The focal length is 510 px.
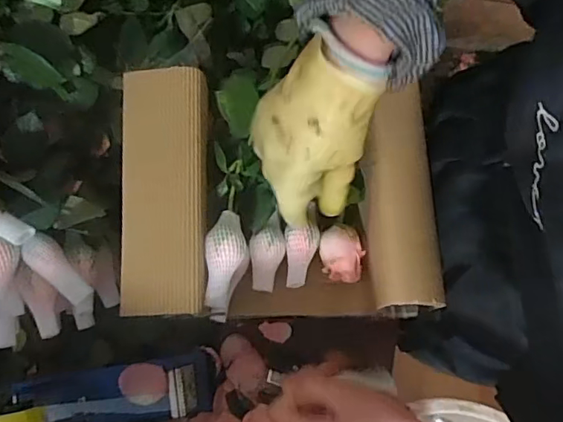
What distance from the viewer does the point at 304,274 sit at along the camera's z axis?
1.545ft

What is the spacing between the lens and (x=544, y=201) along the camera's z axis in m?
0.278

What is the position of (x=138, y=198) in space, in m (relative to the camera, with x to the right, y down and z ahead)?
(-0.121, -0.010, 0.438)

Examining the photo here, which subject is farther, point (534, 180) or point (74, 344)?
point (74, 344)

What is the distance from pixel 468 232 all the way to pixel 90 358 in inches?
16.58

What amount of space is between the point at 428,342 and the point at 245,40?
410mm

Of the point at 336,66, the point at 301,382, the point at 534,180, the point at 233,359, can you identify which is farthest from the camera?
the point at 233,359

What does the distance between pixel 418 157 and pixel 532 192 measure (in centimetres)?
12.8

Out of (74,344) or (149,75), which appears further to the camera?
(74,344)

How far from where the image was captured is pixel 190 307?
0.411 metres

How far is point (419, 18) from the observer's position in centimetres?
33.1

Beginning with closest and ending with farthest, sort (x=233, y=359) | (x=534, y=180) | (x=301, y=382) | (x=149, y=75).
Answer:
(x=534, y=180)
(x=301, y=382)
(x=149, y=75)
(x=233, y=359)

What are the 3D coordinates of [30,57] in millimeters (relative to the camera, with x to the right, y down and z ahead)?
(-222, -136, 457)

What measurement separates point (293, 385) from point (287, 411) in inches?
0.81

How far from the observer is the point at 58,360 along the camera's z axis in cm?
56.2

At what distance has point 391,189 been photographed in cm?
41.5

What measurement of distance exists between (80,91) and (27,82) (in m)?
0.048

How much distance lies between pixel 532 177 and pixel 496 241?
0.397 ft

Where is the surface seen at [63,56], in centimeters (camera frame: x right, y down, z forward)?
(-20.9, -14.8, 49.4)

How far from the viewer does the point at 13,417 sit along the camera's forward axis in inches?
17.15

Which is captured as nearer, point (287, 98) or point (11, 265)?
point (287, 98)

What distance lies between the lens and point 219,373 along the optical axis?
1.791 ft

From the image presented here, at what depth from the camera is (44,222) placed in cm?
45.1
